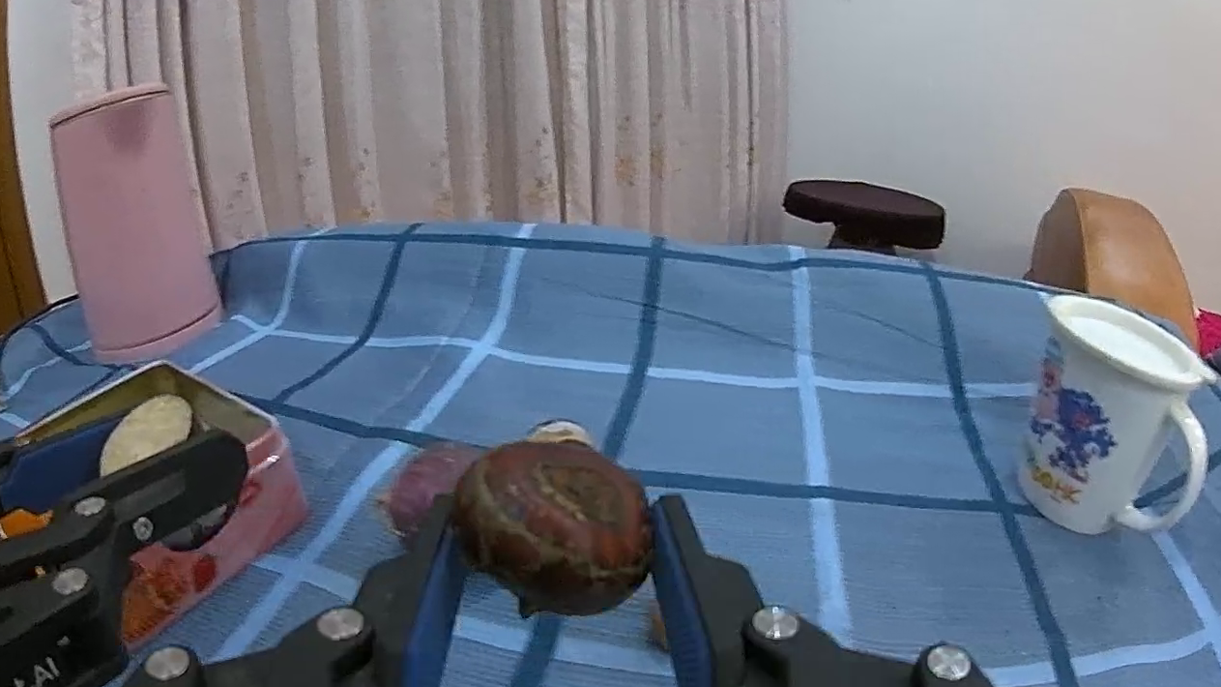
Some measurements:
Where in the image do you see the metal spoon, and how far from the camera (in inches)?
Not in view
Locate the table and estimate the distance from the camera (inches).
column 766, row 331, 14.7 inches
